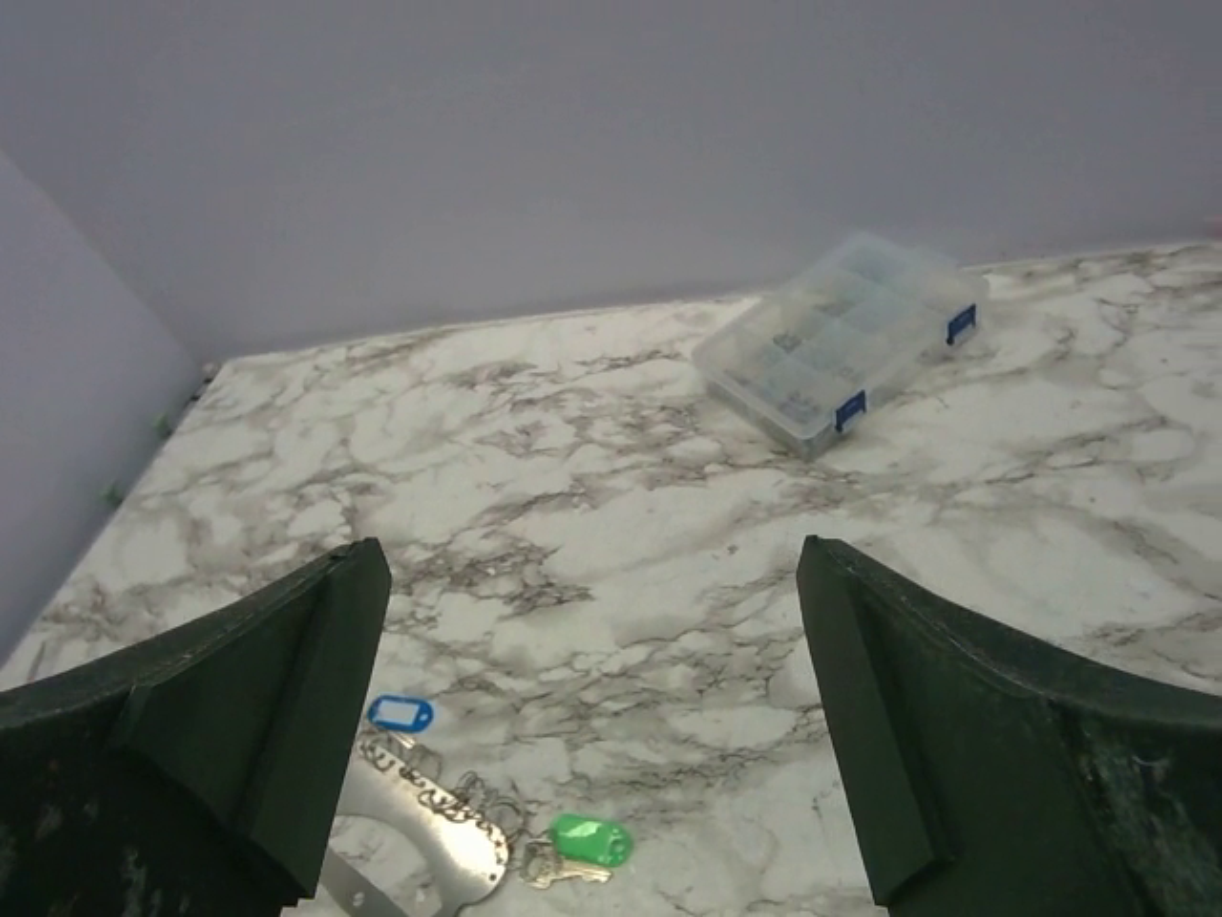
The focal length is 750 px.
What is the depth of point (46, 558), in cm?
75.8
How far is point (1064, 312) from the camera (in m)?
0.583
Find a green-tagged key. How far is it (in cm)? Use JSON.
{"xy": [583, 839], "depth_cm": 42.5}
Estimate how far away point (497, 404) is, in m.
0.705
